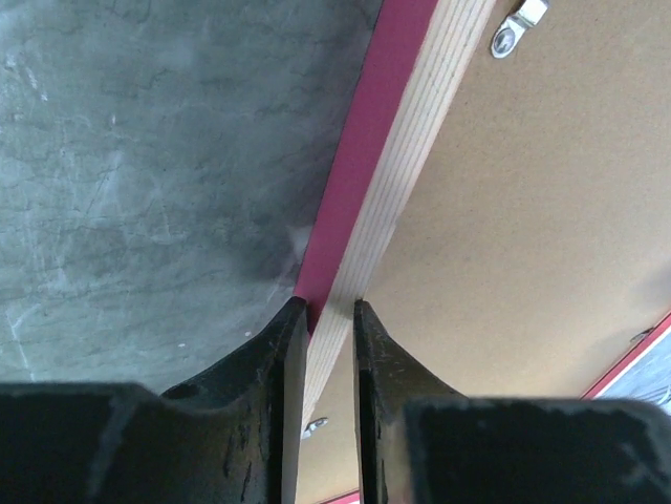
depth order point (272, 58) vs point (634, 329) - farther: Point (634, 329).
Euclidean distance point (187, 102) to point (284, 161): 3.0 centimetres.
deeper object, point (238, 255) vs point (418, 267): Point (418, 267).
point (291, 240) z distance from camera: 14.4 centimetres.
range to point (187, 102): 10.2 centimetres.
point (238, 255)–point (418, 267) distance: 6.6 centimetres.
